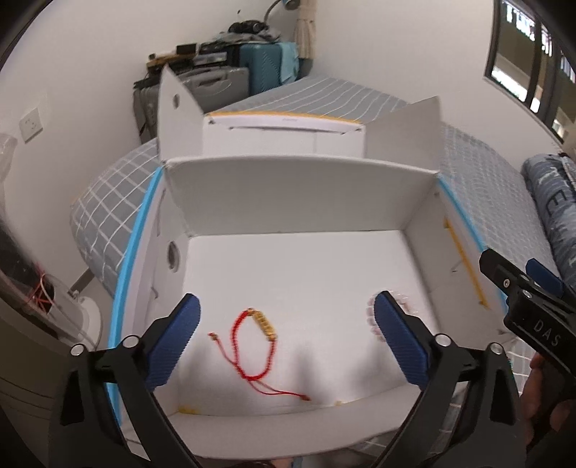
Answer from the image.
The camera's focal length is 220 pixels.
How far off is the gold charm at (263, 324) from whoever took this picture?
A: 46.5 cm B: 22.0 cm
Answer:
B
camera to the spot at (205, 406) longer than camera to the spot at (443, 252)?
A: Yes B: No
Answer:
B
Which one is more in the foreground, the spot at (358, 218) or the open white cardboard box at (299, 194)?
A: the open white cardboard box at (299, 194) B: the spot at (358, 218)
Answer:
A
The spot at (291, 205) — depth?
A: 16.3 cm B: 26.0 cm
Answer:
B
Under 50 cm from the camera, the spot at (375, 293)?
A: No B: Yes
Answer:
B
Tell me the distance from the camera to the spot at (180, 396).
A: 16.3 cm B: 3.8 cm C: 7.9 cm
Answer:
A
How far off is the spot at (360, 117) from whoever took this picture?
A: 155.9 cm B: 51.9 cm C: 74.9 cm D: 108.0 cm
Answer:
C
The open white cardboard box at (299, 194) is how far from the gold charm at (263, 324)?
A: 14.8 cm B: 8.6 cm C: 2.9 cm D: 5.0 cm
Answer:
A
